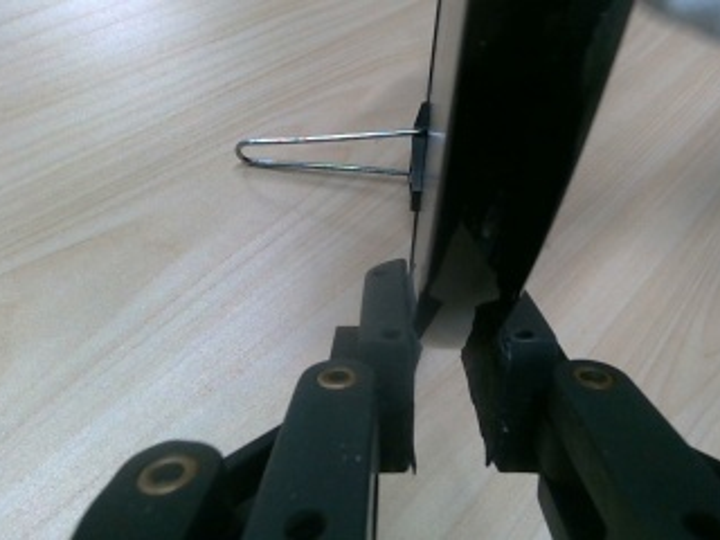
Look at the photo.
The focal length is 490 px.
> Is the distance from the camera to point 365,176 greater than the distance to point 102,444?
Yes
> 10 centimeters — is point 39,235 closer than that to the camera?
No
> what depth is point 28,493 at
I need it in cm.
14 centimeters
